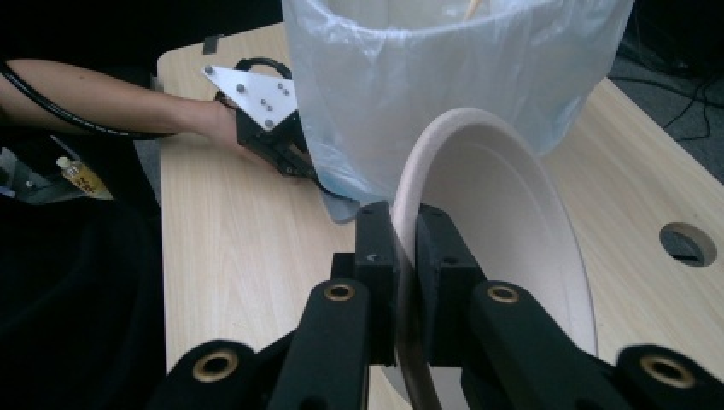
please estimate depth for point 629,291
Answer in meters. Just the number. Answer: 0.348
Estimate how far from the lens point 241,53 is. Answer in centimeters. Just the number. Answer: 57.9
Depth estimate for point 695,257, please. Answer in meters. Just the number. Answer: 0.365
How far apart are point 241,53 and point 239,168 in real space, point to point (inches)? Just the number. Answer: 9.1
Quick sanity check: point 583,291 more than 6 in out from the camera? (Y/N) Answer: Y
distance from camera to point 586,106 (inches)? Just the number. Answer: 18.7
